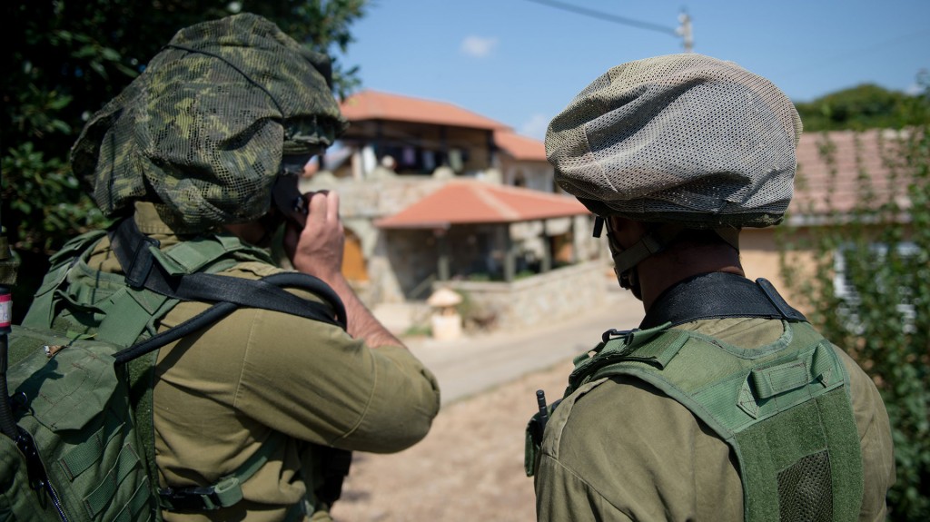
How wide is the helmet at (210,124) from the gripper's point of view? Reply in plain English.

Approximately 249 mm.

Would a 560 mm slot accommodate the tactical vest at (140,320) widthwise? Yes or no?

yes

dist the tactical vest at (140,320) to the helmet at (210,124)? Reply in plain English.

Close to 250 mm.

What depth does the camera see the helmet at (210,124) at? Reply in plain English.

Roughly 1024 mm.

Camera distance of the black webbing strap at (221,284)? Reply in plain English.

Approximately 967 mm.

distance camera the tactical vest at (140,320)
Reply in plain English.

The camera is 957 mm from the tactical vest at (140,320).

